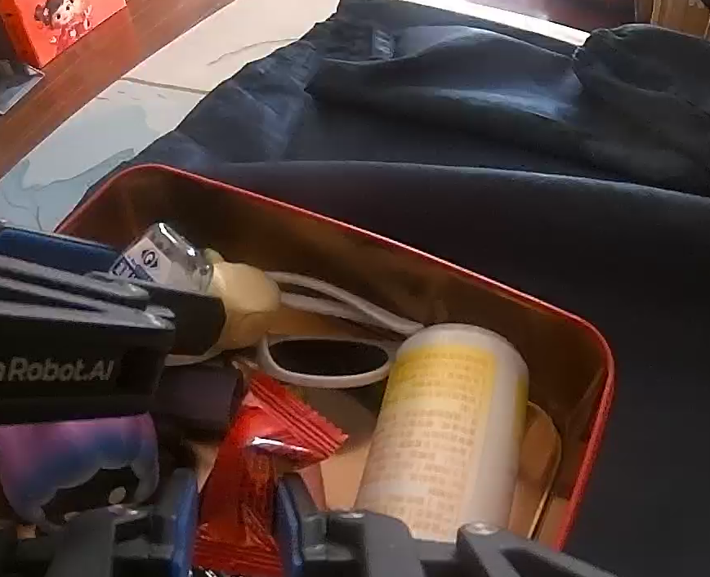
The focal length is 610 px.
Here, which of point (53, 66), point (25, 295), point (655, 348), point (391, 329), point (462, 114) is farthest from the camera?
point (53, 66)

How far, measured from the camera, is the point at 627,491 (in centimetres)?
19.9

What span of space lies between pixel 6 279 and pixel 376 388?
0.427 feet

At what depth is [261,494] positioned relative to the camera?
0.443ft

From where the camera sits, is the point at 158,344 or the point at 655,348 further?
the point at 655,348

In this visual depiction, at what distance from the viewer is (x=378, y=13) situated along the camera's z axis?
38.6 cm

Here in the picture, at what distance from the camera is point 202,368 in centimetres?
19.7

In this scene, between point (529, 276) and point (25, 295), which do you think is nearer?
point (25, 295)

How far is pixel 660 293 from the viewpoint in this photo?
23.1cm

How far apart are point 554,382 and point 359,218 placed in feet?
0.333

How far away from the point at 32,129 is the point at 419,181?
1.685m

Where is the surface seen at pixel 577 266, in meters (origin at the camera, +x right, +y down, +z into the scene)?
(0.090, -0.010, 0.235)

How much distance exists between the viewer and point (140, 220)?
22.3 centimetres

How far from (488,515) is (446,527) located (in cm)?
1.4

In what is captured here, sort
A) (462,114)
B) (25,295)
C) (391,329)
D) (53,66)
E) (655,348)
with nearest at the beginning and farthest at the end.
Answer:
1. (25,295)
2. (391,329)
3. (655,348)
4. (462,114)
5. (53,66)

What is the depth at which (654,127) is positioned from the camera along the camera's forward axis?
0.989 feet

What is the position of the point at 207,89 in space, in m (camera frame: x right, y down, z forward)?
(-0.086, -0.123, 0.351)

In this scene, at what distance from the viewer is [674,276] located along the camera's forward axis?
0.228 m

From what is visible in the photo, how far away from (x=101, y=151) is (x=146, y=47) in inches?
70.43

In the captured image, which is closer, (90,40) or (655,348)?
(655,348)

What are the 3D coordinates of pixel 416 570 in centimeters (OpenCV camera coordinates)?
(1.0, 3.8, 7.7)

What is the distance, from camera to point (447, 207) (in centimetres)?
23.7

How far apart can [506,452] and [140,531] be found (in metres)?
0.105
